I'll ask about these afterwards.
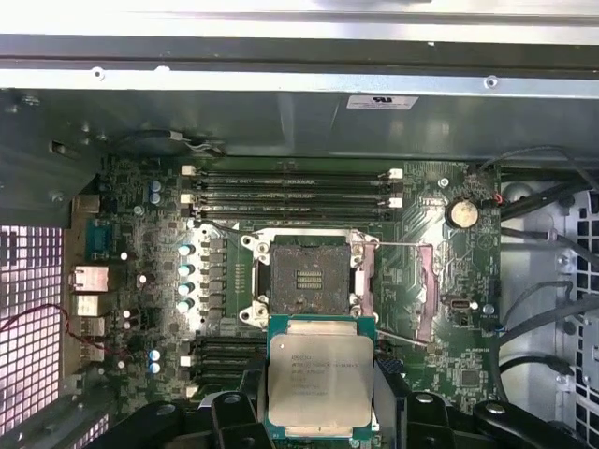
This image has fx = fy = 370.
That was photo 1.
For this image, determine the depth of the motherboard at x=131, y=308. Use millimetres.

277

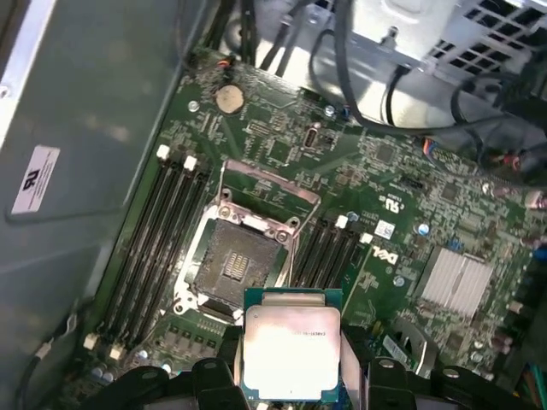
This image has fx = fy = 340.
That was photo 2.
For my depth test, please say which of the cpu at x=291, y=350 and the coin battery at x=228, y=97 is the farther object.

coin battery

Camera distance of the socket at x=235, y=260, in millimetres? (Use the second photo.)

256

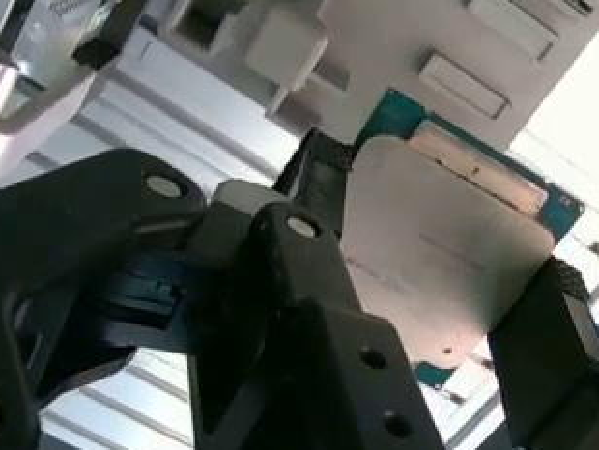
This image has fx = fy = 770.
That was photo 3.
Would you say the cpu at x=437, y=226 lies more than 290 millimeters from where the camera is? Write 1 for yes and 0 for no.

0

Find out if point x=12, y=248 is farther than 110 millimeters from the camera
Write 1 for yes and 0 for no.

0

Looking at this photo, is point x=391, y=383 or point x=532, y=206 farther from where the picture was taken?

point x=532, y=206

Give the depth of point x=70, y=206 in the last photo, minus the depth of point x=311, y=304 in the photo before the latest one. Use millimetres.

-55

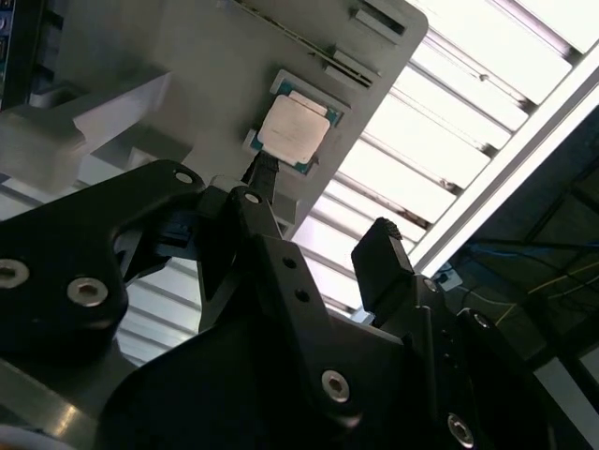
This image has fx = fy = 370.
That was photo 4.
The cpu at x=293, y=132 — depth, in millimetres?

267

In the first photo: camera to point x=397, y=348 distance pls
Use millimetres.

277

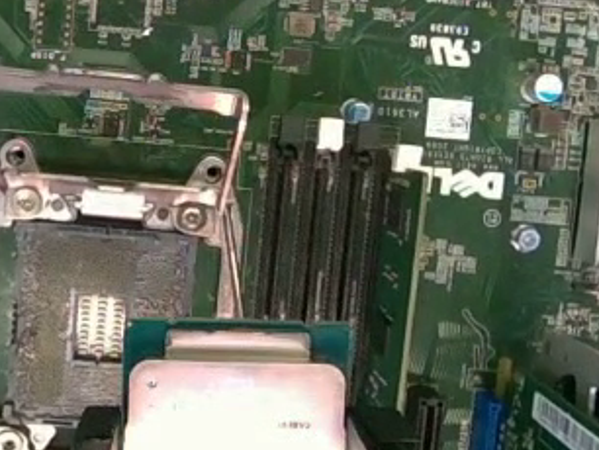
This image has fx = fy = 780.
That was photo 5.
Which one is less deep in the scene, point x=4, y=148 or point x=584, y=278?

point x=4, y=148

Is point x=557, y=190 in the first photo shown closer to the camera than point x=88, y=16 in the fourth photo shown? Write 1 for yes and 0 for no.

0

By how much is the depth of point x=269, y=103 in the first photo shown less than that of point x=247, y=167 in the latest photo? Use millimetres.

54

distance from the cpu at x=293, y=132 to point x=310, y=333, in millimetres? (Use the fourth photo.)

213

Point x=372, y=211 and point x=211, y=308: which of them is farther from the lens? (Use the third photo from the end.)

point x=372, y=211

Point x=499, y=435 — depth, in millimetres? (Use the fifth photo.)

234

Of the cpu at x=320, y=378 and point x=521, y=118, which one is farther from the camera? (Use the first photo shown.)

point x=521, y=118

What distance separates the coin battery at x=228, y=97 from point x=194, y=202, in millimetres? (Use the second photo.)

81

